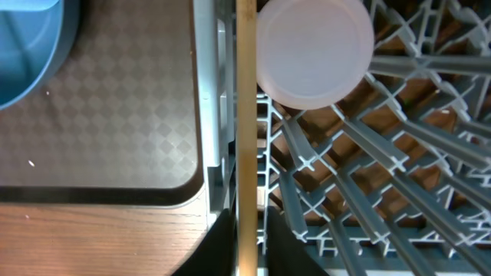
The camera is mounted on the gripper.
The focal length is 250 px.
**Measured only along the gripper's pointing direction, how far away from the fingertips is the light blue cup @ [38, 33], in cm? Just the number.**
15.3

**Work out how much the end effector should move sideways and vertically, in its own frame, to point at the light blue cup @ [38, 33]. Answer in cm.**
left 17.4 and up 6.4

